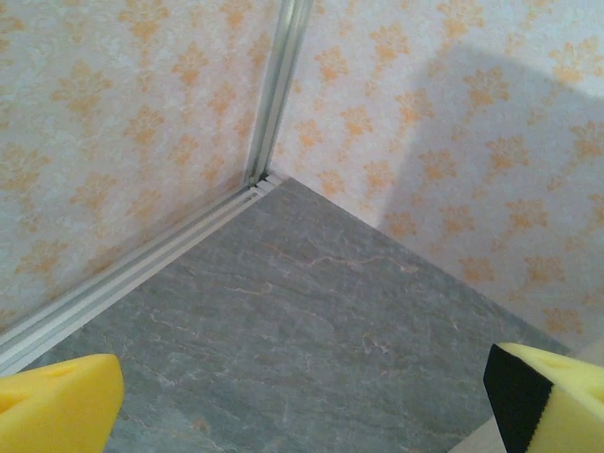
depth of the point at (434, 365) relative to the point at (584, 43), how much more
I need it in mm.
84 millimetres.
Need depth of the point at (70, 154) from the camera. I need it in mm.
376 millimetres.
Estimate the distance from the camera to the point at (444, 107). I need it in mm.
516 millimetres.
Check which of the point at (133, 162) and the point at (541, 357) is farther from the camera.
The point at (133, 162).
Can you measure the point at (133, 162) to the point at (70, 154)? I need it in mm.
87 millimetres.
1100 millimetres: is the point at (421, 295) farther than that from the camera?
No.
